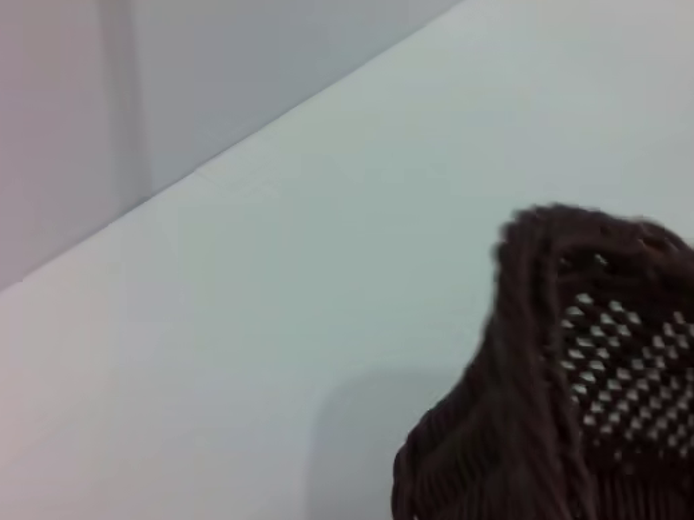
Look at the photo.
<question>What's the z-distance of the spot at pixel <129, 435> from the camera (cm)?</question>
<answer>~35.9 cm</answer>
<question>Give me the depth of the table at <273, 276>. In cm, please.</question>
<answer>~42.3 cm</answer>
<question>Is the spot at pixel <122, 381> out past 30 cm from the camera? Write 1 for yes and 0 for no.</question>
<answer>1</answer>
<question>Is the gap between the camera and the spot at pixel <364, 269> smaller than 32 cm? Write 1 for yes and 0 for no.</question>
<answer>0</answer>
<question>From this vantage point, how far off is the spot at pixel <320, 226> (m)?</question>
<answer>~0.448 m</answer>
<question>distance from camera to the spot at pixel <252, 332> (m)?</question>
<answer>~0.399 m</answer>
